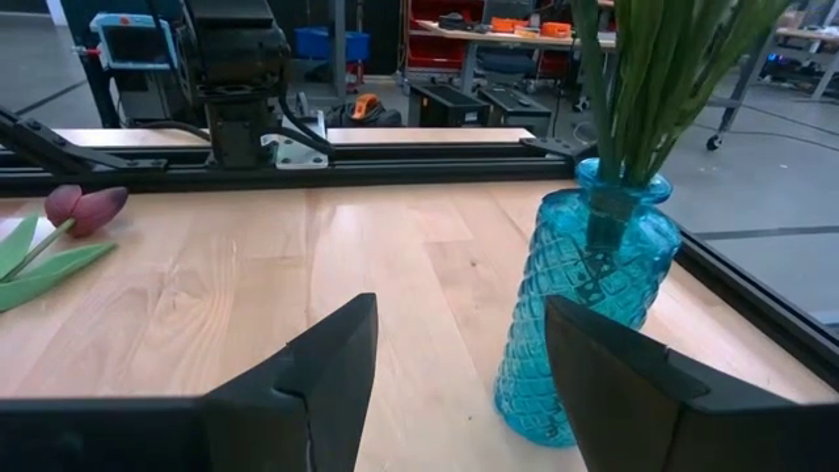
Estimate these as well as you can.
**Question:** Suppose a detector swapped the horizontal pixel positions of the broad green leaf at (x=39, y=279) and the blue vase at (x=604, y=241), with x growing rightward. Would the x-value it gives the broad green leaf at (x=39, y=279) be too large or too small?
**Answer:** too large

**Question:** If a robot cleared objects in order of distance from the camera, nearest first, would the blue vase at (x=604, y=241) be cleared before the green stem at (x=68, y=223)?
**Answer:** yes

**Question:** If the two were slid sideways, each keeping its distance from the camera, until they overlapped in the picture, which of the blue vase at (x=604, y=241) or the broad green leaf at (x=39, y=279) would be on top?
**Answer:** the blue vase

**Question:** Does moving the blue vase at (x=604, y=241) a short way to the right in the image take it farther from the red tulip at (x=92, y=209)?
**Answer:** yes

